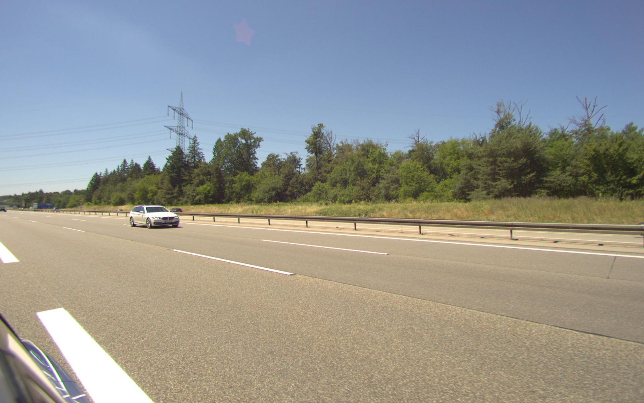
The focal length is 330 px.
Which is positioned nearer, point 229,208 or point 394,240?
point 394,240

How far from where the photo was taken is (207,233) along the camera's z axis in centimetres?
1818

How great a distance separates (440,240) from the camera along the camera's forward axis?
1335cm

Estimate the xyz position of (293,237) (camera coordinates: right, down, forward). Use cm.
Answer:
(-108, 164, 1526)

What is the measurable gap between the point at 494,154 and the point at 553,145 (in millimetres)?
8855

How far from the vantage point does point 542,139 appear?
5353 centimetres

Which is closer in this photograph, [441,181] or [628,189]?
[628,189]

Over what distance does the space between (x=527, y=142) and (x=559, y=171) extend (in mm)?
6346

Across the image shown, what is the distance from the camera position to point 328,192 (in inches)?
3110

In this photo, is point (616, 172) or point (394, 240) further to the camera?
point (616, 172)

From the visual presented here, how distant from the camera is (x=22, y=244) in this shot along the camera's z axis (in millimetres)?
13584

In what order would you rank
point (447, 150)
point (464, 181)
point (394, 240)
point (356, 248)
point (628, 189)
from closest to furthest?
point (356, 248)
point (394, 240)
point (628, 189)
point (464, 181)
point (447, 150)

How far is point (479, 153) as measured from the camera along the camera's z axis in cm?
5853

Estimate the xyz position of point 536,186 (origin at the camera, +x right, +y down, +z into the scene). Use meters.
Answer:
(30.09, -1.86, 45.88)

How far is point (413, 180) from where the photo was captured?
61.3 meters

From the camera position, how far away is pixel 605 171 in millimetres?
37743

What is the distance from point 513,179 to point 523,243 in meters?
39.9

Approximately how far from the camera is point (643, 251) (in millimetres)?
9963

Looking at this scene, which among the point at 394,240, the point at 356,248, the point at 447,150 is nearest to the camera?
the point at 356,248

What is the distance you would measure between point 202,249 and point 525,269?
9.57 m

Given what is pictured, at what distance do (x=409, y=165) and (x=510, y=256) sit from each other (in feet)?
179

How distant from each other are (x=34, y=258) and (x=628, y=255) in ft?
55.1

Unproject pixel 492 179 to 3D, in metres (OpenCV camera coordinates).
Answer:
(25.78, -3.01, 49.20)
